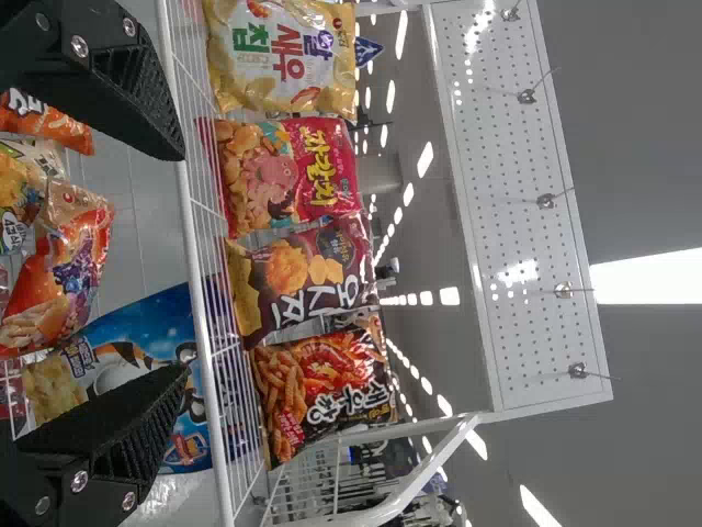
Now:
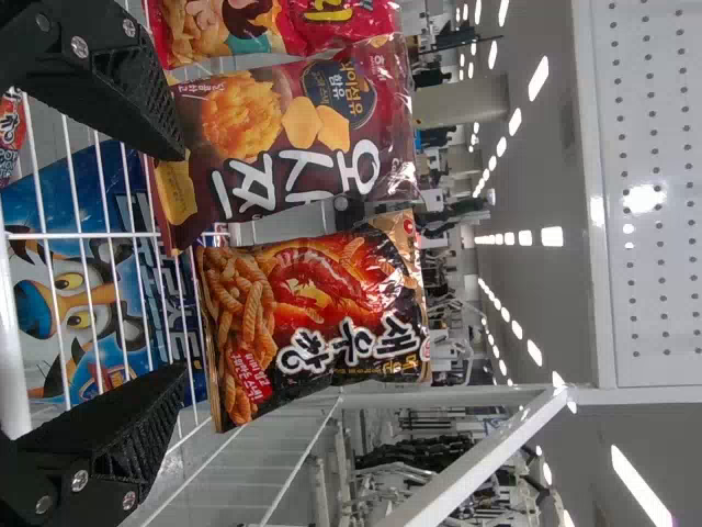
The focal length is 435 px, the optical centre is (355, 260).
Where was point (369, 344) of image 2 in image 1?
[360, 399]
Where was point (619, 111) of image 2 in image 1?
[487, 252]
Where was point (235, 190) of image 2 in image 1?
[284, 313]
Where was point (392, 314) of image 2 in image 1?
[373, 379]
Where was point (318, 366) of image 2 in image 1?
[331, 417]
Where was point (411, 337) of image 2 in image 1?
[384, 392]
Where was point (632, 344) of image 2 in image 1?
[509, 382]
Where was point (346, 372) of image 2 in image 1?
[347, 420]
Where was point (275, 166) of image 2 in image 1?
[305, 296]
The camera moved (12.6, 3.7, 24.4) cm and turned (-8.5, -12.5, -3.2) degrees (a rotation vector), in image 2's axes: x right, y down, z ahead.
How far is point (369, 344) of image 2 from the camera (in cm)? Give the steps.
In image 1: (360, 399)
Lens distortion: small
Without the rotation = (360, 399) rotated by (8.5, 12.5, 3.2) degrees = (449, 336)
Parallax in x = 449 − 369 = 80 px
Pixels from centre = 449 − 355 = 94 px
Depth = (focal length × move right − pixels from centre × move ahead) / parallax = (435 × 12.6 − 94 × 24.4) / 80 = (5481 − 2293.6) / 80 = 3187.4 / 80 = 39.8 cm
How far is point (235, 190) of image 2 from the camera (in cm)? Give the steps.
In image 1: (284, 313)
Lens distortion: small
Without the rotation = (284, 313) rotated by (8.5, 12.5, 3.2) degrees = (379, 246)
Parallax in x = 379 − 235 = 144 px
Pixels from centre = 379 − 355 = 24 px
Depth = (focal length × move right − pixels from centre × move ahead) / parallax = (435 × 12.6 − 24 × 24.4) / 144 = (5481 − 585.6) / 144 = 4895.4 / 144 = 34.0 cm
